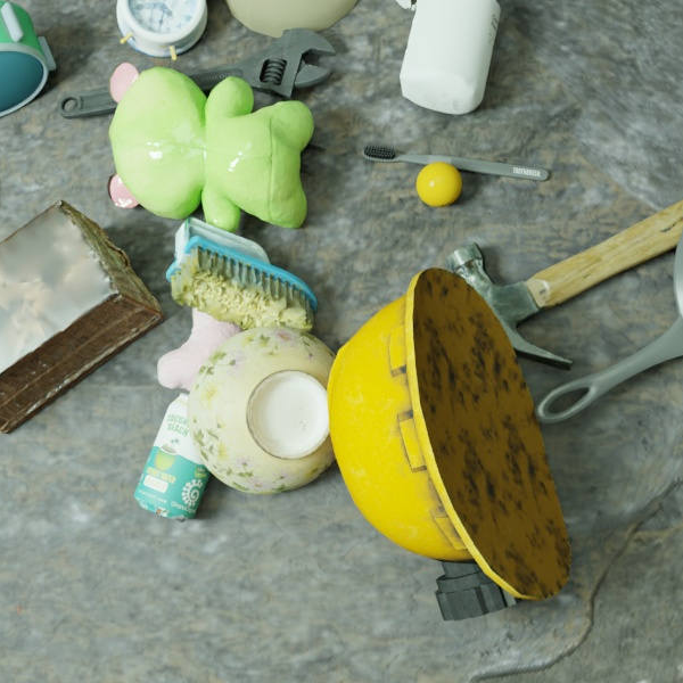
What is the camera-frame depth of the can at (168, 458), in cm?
89.8
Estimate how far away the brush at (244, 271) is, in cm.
91.1
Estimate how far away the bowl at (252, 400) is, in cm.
86.1
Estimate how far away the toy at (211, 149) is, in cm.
93.5
